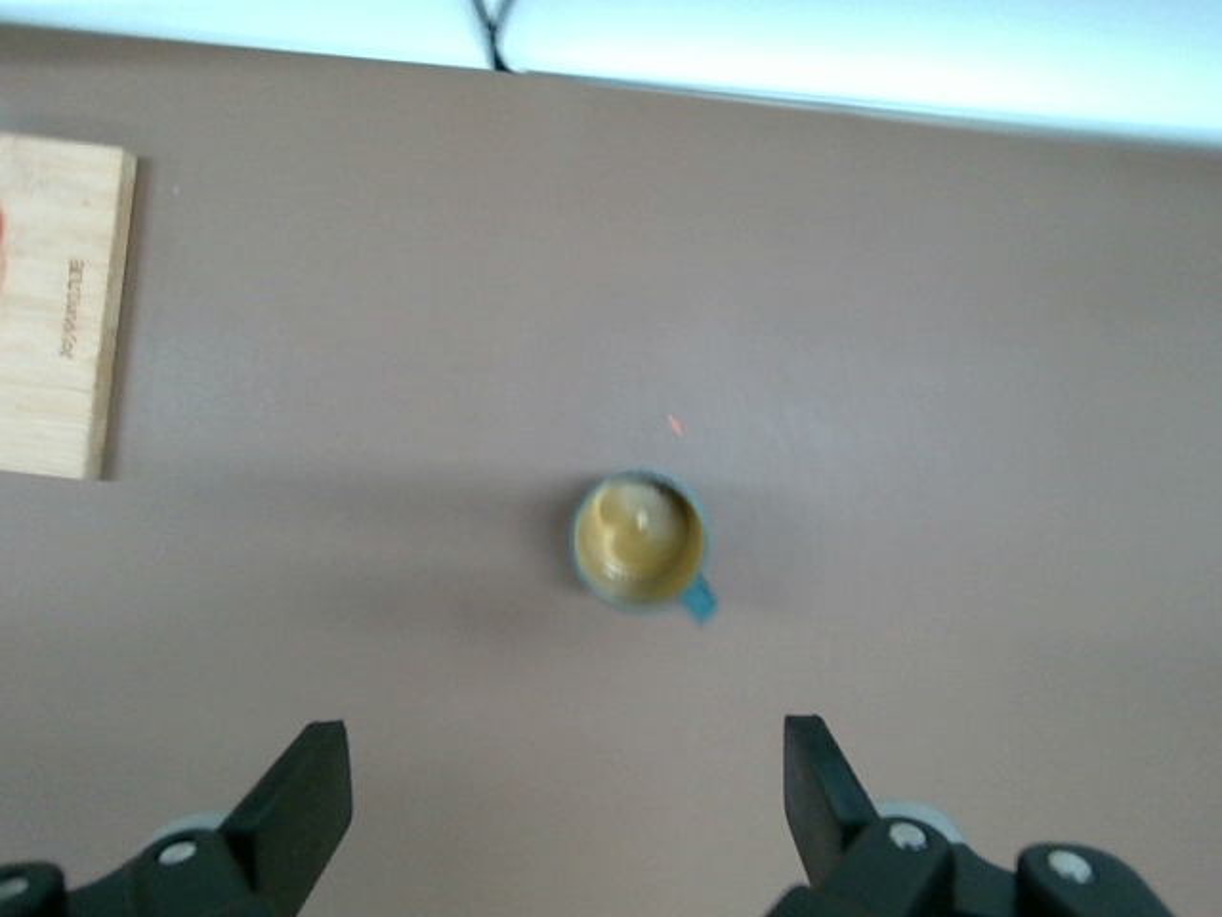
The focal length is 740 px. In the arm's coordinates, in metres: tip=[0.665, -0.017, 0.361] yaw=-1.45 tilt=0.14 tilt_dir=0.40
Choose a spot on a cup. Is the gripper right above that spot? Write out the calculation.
Cup: pixel (638, 543)
Spot straight below the gripper: (615, 555)
Error right in the image ≈ 0.016 m
Error up in the image ≈ 0.008 m
Image right, in the arm's axes = (cos(yaw), sin(yaw)) = (cos(-1.45), sin(-1.45)) = (0.121, -0.993)
Image up, in the arm's axes = (-sin(yaw), cos(yaw)) = (0.993, 0.121)
Move = error right × image right + error up × image up = 0.016 × (0.121, -0.993) + 0.008 × (0.993, 0.121) = (0.010, -0.015) m
Target = tip + move = (0.665, -0.017) + (0.010, -0.015) = (0.675, -0.032) m
Length of the move = √(0.010² + (-0.015)²) = 0.018 m
Lined up (within 0.02 m)? 0.018 < 0.02, so yes
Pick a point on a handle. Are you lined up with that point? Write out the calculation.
Handle: pixel (701, 602)
Spot straight below the gripper: (615, 555)
Error right in the image ≈ 0.059 m
Error up in the image ≈ -0.033 m
Image right, in the arm's axes = (cos(yaw), sin(yaw)) = (cos(-1.45), sin(-1.45)) = (0.121, -0.993)
Image up, in the arm's axes = (-sin(yaw), cos(yaw)) = (0.993, 0.121)
Move = error right × image right + error up × image up = 0.059 × (0.121, -0.993) + (-0.033) × (0.993, 0.121) = (-0.026, -0.063) m
Target = tip + move = (0.665, -0.017) + (-0.026, -0.063) = (0.639, -0.080) m
Length of the move = √((-0.026)² + (-0.063)²) = 0.068 m
Lined up (within 0.02 m)? 0.068 ≥ 0.02, so no
